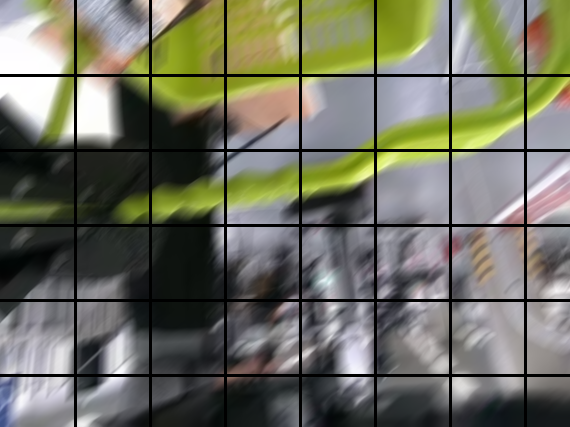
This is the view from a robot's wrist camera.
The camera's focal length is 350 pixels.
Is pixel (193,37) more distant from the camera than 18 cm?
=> Yes
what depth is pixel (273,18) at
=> 40 cm
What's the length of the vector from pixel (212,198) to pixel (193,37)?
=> 33 cm
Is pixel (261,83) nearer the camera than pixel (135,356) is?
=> Yes
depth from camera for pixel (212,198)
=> 17 cm
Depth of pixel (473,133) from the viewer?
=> 17 cm
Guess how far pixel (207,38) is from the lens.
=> 42 cm
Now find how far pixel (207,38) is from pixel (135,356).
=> 113 cm
